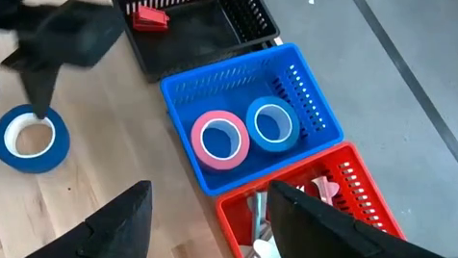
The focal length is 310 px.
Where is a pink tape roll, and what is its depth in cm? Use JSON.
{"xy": [222, 120], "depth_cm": 31.5}
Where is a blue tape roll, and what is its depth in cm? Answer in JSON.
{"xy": [38, 163], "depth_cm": 27.5}
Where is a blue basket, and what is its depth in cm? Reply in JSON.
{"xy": [224, 85], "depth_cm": 33.5}
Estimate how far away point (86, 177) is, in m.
0.301
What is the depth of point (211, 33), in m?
0.373
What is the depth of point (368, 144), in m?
1.358
